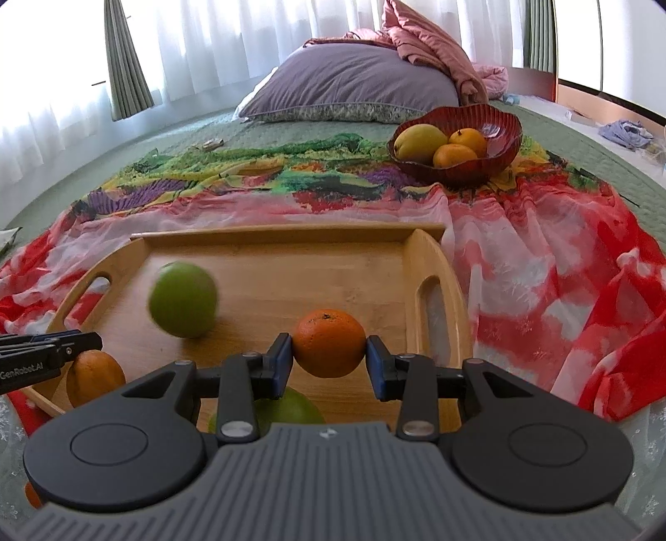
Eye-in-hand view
orange (x, y) - column 328, row 343
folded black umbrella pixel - Can't see any folded black umbrella
